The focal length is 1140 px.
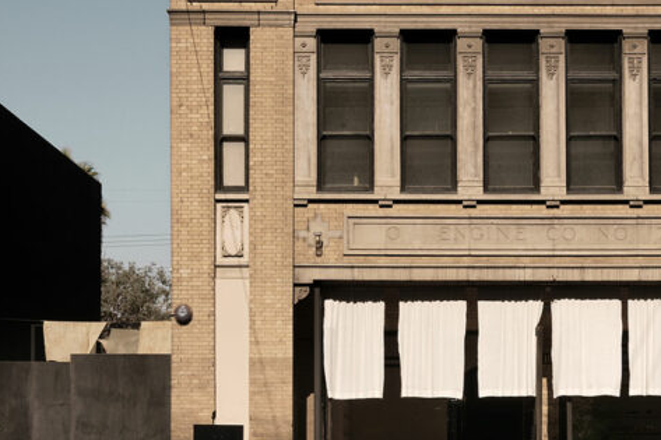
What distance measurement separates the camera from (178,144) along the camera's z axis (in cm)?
2045

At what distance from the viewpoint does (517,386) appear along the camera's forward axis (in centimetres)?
2000

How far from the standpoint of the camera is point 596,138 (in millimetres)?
20604

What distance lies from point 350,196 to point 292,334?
8.72ft

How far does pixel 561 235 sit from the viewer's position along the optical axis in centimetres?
2018

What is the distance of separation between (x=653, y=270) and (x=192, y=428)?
8.60 meters

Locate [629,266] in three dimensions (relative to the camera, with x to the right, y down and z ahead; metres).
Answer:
(5.32, 0.82, 20.07)

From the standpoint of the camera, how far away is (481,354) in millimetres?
20166

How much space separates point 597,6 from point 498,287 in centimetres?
537

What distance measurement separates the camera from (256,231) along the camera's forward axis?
20268 mm

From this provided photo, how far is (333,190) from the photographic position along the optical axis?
2049 centimetres

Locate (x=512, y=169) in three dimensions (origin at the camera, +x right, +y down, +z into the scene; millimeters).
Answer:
(3289, -912, 20588)

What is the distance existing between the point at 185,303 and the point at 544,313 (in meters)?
6.47

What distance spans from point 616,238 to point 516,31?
4141 millimetres

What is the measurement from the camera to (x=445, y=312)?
20387 mm

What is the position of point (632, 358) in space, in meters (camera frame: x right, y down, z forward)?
(5.40, 2.47, 20.10)

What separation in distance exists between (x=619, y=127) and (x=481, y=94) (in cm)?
258

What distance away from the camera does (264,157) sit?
20416mm
